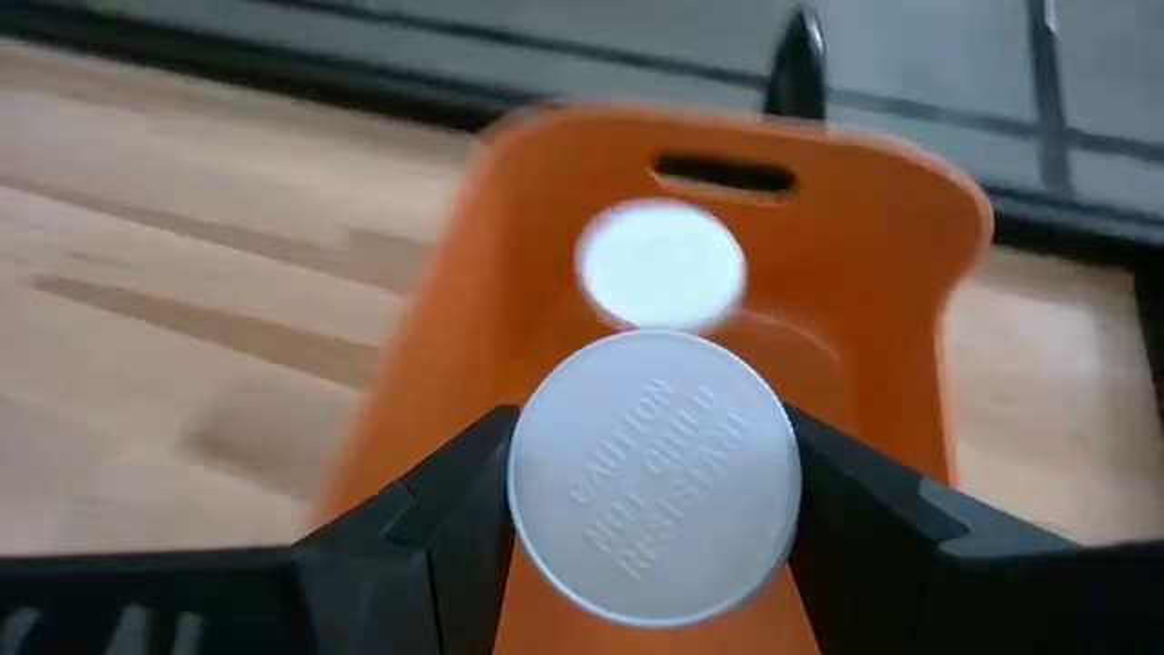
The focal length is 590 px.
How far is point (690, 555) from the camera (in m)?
0.084
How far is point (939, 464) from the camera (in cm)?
15.9
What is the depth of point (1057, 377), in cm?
22.7
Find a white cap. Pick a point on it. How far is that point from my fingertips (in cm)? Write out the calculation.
Where the fingertips would meet: pixel (654, 429), depth: about 10.9 cm
White cap: pixel (661, 255), depth: about 18.3 cm
Ahead = object depth - fingertip depth = 18.3 - 10.9 = 7.4 cm
Right of the fingertips: about 0.9 cm
Down from the fingertips: about -4.1 cm
Total distance = sqrt(ahead^2 + right^2 + down^2) = sqrt(7.4^2 + 0.9^2 + (-4.1)^2) = 8.5 cm
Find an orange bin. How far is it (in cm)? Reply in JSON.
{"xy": [862, 244], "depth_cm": 20.0}
